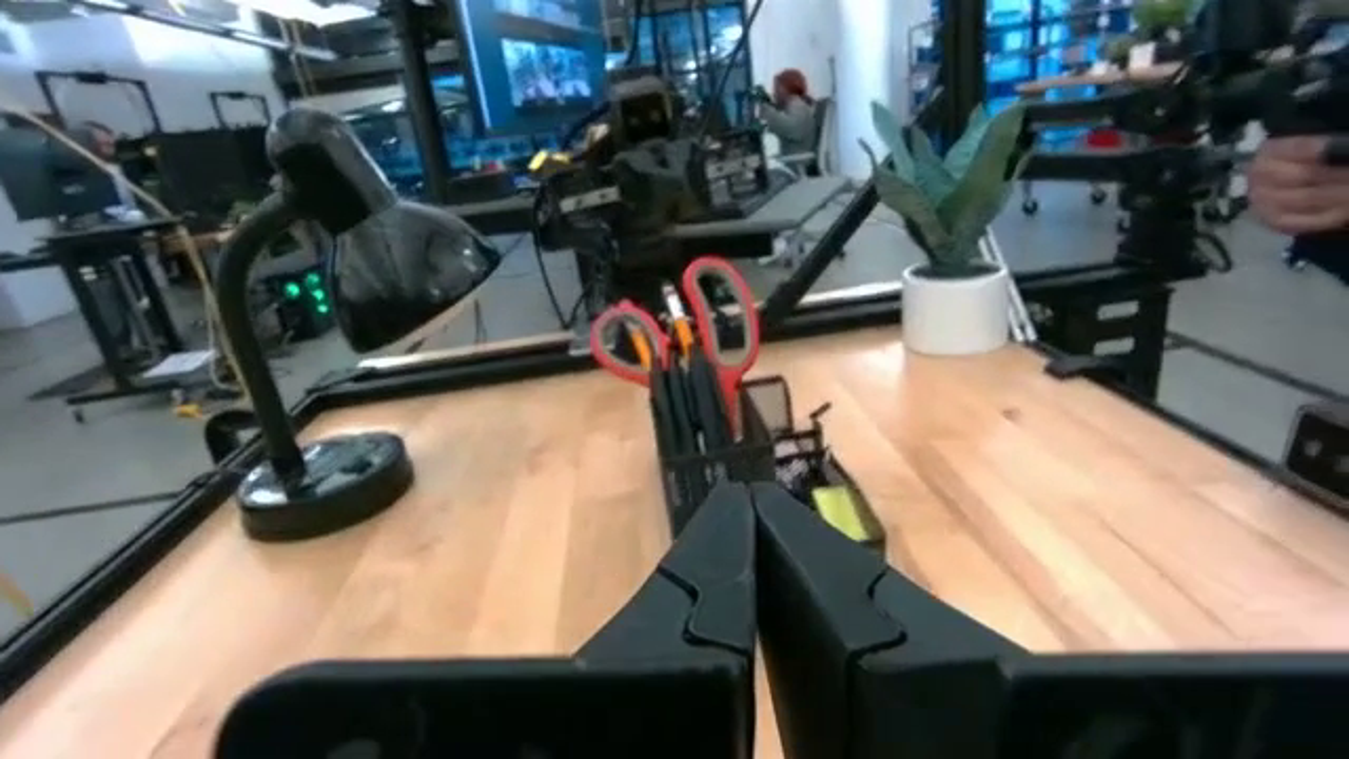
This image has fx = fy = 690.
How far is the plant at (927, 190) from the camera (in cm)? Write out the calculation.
Real size ≈ 11.6 cm
Edge pixels: (877, 190), (1010, 190)
Size in pixels = 1010 − 877 = 133 px
Distance = focal length × real size / size in pixels = 690 × 11.6 / 133 = 60.2 cm
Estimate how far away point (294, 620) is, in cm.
40.4
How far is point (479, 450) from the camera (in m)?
0.60
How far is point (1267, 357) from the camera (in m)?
2.44
